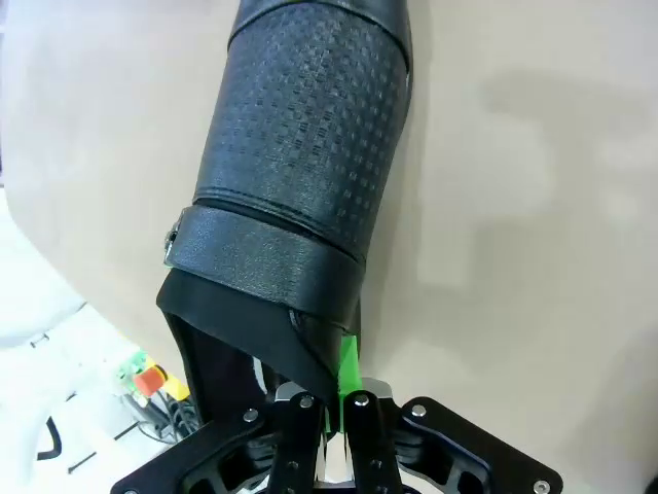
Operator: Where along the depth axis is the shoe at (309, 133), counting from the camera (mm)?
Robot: 110
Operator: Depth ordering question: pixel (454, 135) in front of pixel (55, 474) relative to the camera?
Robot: yes
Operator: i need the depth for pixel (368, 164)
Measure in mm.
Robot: 121
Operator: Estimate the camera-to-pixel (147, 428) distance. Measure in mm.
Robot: 700
